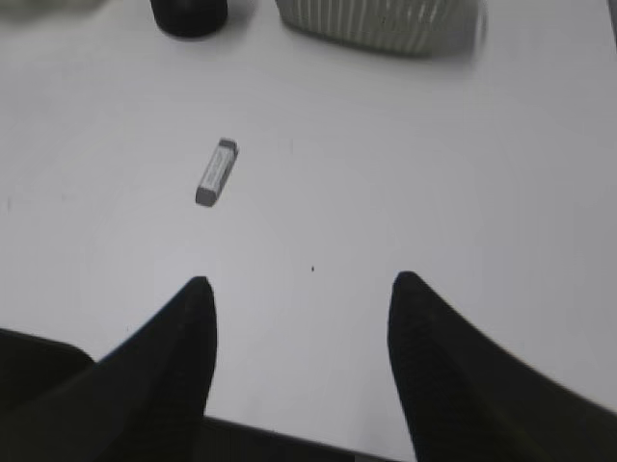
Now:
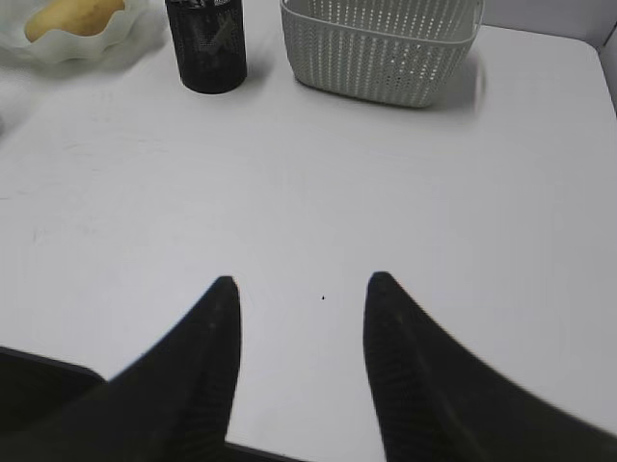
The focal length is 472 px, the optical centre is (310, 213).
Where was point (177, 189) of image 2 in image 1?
[156, 146]
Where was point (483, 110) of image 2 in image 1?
[484, 57]
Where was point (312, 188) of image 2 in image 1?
[301, 145]
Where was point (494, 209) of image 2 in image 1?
[491, 167]
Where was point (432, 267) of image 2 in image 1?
[426, 230]
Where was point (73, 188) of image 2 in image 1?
[42, 145]
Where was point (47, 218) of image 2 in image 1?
[16, 179]
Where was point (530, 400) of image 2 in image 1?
on the gripper
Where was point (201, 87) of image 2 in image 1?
[178, 28]
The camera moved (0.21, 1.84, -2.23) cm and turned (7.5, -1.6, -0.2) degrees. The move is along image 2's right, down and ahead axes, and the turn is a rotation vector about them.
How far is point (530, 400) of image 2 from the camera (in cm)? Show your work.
Match in image 1: it moves with the camera, so can't triangulate
Depth ≈ 6.9 cm
